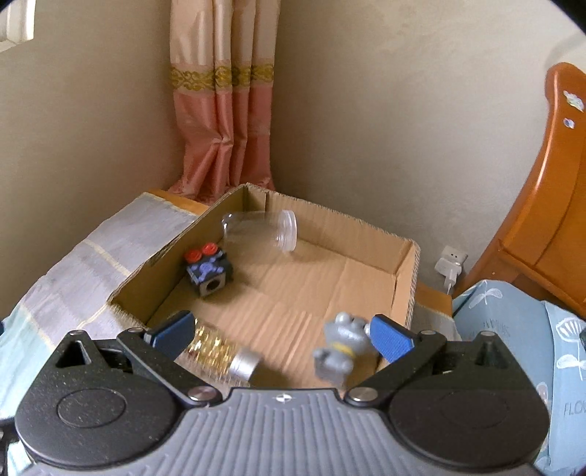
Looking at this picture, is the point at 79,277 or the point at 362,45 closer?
the point at 79,277

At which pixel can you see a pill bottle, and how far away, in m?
(220, 353), 0.228 m

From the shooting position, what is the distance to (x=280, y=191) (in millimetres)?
1021

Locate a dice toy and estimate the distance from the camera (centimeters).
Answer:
[209,271], 28.8 centimeters

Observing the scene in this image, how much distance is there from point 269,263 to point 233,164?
0.418m

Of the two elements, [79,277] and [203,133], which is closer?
[79,277]

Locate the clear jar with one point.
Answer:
(258, 233)

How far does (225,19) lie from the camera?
389 millimetres

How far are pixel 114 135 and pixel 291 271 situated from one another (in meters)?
0.530

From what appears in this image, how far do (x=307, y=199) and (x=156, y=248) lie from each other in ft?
2.293

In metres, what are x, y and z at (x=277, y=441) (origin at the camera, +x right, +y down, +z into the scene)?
(-0.001, 0.036, 0.043)

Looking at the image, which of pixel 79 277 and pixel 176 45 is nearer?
pixel 79 277

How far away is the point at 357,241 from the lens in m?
0.358

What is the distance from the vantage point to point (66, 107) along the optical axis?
372 millimetres

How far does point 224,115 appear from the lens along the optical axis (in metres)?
0.559

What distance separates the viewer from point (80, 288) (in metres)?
0.296

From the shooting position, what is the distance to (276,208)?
0.380m

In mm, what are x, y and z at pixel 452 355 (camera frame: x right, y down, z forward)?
(58, 35, 75)

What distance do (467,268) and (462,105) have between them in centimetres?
53.2

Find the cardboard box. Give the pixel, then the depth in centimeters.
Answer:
(408,278), 28.9 centimeters

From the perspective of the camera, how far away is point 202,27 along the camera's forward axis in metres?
0.397
